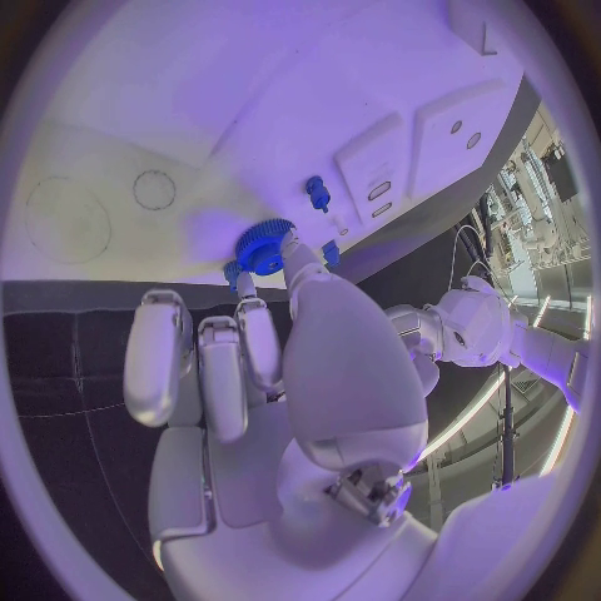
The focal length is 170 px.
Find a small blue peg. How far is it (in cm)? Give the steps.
Position in the image: (319, 193)
Edge pixels: (310, 178), (327, 212)
Size in the image = √((327 − 310)² + (212 − 178)²) = 38 px
True size ≈ 2.3 cm
Depth = focal length × true size ÷ size in the image = 170 × 2.3 ÷ 38 = 10.3 cm
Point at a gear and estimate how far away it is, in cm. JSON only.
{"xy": [263, 244], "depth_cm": 13.7}
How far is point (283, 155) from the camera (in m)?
0.085
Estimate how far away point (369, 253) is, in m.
0.333
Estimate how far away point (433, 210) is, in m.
0.234
